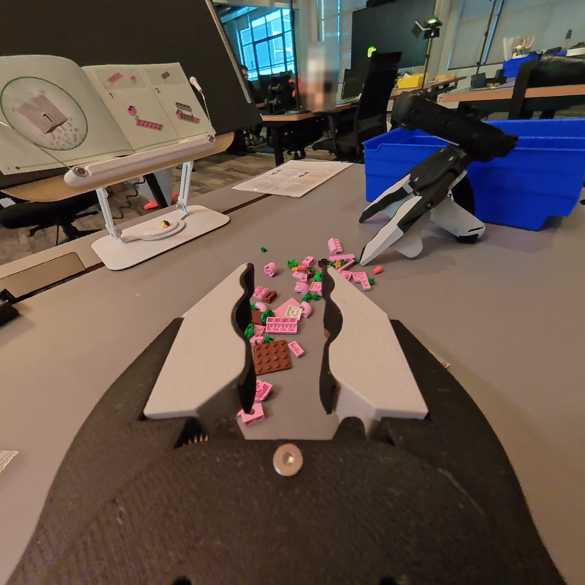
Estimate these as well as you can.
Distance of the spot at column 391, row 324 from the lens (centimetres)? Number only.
9.2
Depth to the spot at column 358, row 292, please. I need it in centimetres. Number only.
10.9
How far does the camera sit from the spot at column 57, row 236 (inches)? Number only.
91.8
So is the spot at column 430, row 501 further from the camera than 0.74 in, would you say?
Yep
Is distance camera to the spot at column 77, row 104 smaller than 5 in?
Nope
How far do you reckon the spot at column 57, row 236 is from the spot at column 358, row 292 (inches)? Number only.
126.6
